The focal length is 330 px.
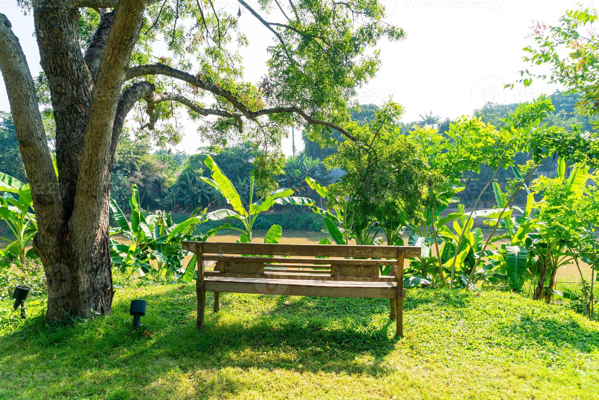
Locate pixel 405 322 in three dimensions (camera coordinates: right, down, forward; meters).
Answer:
(1.19, 1.37, 3.71)

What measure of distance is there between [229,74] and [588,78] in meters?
5.77

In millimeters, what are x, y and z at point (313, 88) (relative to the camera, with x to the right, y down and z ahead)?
(215, -1699, 5070)

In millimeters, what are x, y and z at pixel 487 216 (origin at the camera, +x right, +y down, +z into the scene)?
(3618, 310, 6387)

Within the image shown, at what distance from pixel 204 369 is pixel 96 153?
2176mm

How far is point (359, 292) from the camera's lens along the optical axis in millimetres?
3236

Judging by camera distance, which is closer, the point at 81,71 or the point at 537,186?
the point at 81,71

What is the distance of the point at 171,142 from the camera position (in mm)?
7984

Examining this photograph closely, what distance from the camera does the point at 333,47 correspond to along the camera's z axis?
4.99 meters

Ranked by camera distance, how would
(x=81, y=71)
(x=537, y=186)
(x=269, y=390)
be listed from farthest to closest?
(x=537, y=186) → (x=81, y=71) → (x=269, y=390)

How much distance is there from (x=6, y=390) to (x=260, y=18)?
506 centimetres

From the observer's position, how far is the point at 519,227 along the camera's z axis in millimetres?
6129

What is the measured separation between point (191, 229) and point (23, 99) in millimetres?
4674

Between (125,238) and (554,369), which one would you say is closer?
(554,369)

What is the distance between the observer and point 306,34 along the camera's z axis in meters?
4.84

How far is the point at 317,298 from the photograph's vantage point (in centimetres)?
468

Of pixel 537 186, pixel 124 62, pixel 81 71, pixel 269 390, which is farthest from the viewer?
pixel 537 186

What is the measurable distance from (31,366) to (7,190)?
4.17m

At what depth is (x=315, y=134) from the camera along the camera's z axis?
20.3ft

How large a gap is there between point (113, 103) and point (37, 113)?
764 millimetres

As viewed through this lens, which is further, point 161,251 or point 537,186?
point 161,251

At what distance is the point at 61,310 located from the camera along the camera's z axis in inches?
130

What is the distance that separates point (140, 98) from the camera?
4.20 meters
